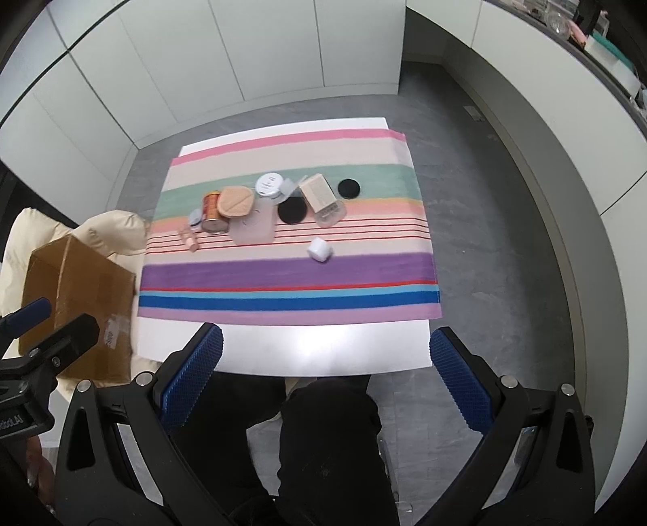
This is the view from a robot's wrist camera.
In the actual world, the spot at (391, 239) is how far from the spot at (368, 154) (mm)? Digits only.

207

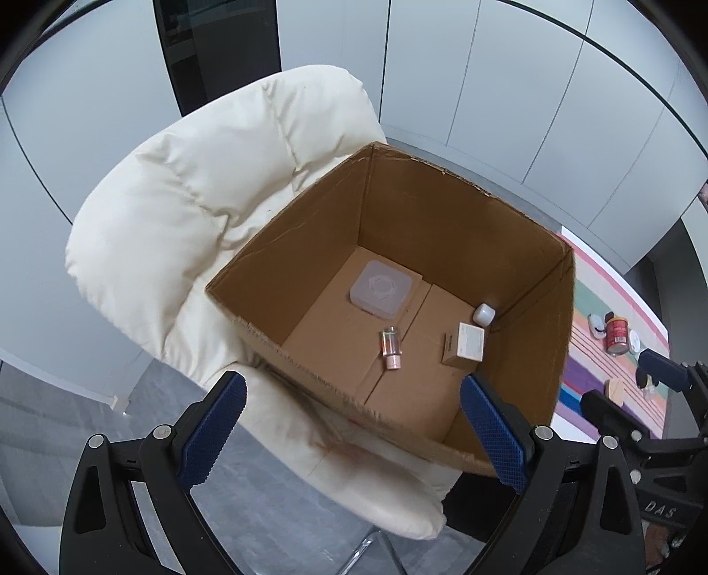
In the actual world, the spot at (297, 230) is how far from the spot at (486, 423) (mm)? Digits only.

258

